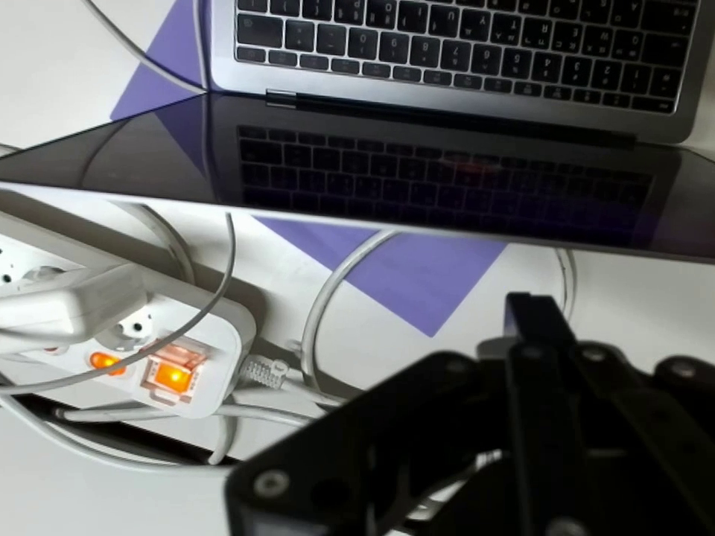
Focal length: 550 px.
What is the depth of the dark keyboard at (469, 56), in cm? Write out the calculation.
Actual size ~ 27.6 cm
Endpoints: (236, 56), (686, 56)
Apparent size = 686 - 236 = 450 px
Distance = focal length * actual size / apparent size = 550 * 27.6 / 450 = 33.7 cm
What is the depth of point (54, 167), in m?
0.168
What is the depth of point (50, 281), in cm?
29.3
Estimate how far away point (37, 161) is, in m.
0.170
